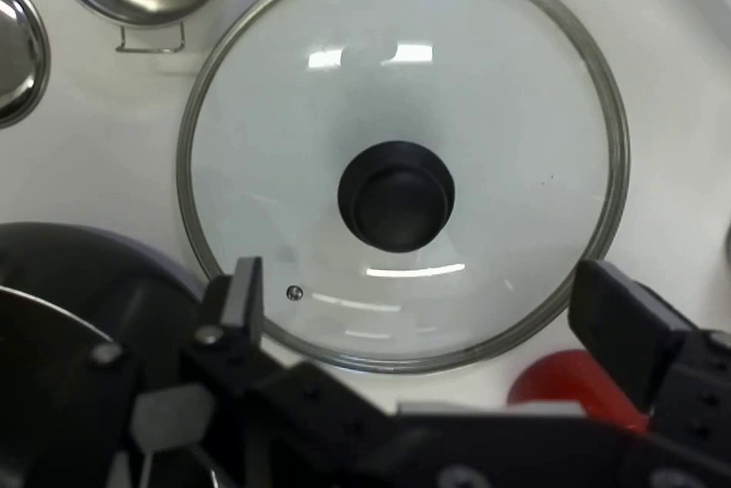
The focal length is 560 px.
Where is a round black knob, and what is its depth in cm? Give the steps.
Position in the image: (395, 183)
Opposite edges: (361, 239), (431, 151)
Apparent size = √((431 − 361)² + (239 − 151)²) = 112 px
Physical size ≈ 5.8 cm
Distance from the camera = focal length × physical size / apparent size = 560 × 5.8 / 112 = 29.0 cm
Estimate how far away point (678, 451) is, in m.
0.077
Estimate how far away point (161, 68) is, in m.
0.331
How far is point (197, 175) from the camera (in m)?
0.347
